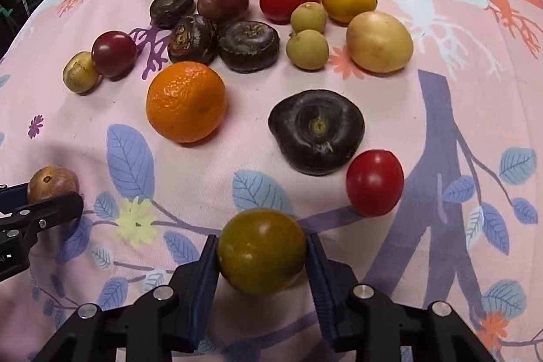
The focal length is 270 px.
The estimated width of the dark yellow-green fruit near <262, 246> is 4 centimeters.
Measured from the camera, the farther of the brown fruit near <51, 182> and the dark yellow-green fruit near <262, 246> is the brown fruit.
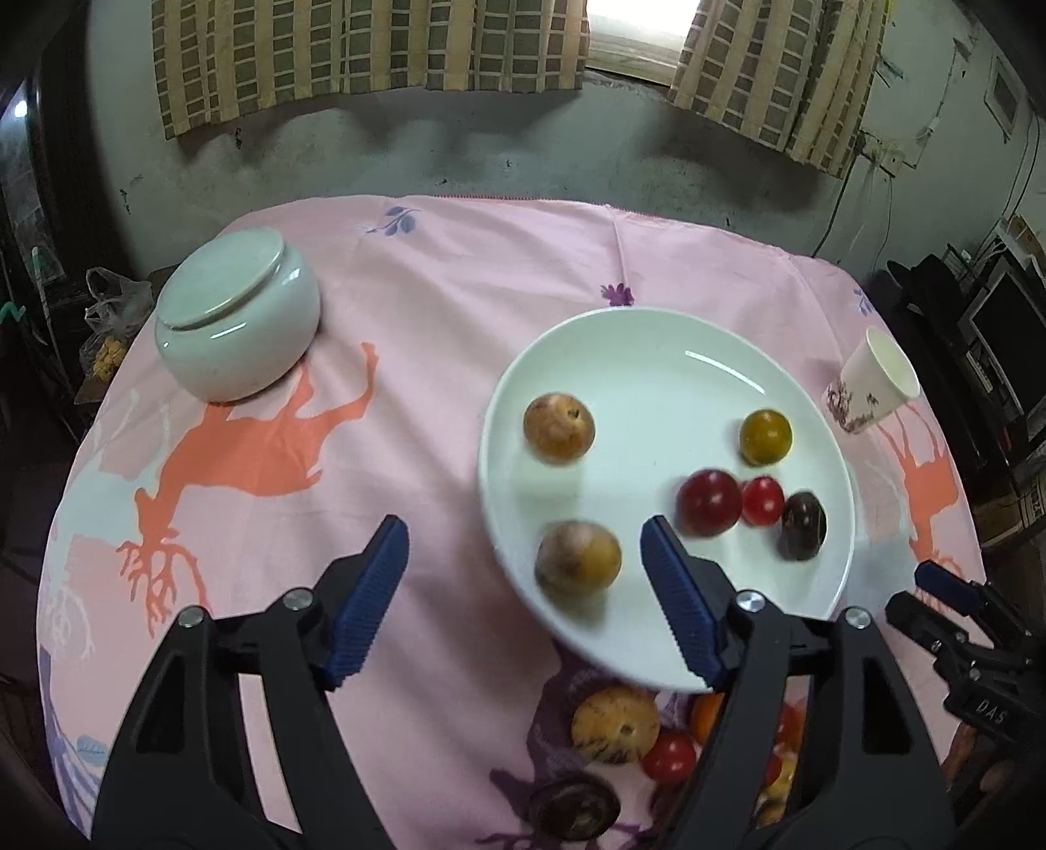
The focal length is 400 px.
Measured from the camera, the farther of the white jar near <237, 314> and the paper cup near <866, 393> is the paper cup.
